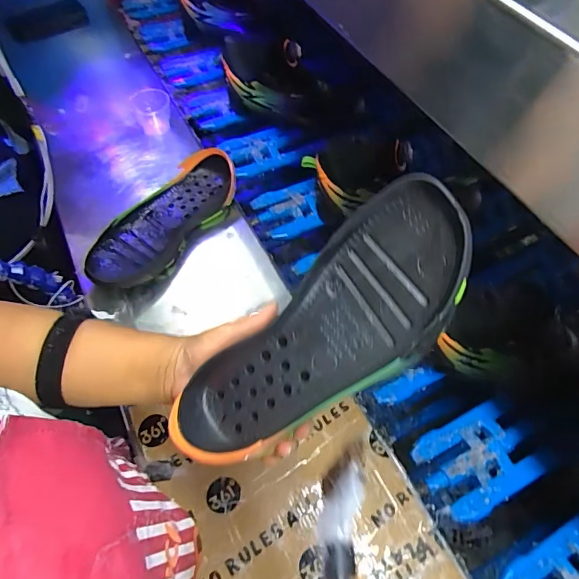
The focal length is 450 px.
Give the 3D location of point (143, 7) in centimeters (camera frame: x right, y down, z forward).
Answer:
(-33.0, -63.8, 101.5)

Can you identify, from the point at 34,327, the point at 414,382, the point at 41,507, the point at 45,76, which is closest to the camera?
the point at 41,507

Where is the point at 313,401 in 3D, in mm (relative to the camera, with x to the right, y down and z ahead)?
(17, 78, 313)

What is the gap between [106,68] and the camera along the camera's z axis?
120.0 cm

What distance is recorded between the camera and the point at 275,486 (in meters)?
0.451

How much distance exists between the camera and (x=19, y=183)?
0.842m

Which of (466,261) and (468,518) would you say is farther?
(468,518)

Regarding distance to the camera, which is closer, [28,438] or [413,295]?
[28,438]

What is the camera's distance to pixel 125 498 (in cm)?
27.8

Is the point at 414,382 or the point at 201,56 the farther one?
the point at 201,56

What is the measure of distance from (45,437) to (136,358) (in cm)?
13.4

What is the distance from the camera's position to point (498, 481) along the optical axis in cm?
48.9

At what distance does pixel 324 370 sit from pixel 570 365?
363mm

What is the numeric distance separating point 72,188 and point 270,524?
1.815 feet

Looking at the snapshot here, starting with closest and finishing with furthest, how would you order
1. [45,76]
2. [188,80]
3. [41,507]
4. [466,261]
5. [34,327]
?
[41,507]
[466,261]
[34,327]
[188,80]
[45,76]

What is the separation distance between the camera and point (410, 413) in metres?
0.726

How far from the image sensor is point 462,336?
491 mm

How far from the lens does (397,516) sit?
435 mm

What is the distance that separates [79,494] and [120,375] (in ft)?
0.449

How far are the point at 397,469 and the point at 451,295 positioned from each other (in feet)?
0.819

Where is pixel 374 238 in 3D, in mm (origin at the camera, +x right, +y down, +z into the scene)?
(60, -36, 319)

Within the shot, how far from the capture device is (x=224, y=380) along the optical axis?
353mm

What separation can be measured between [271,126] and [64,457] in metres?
0.668
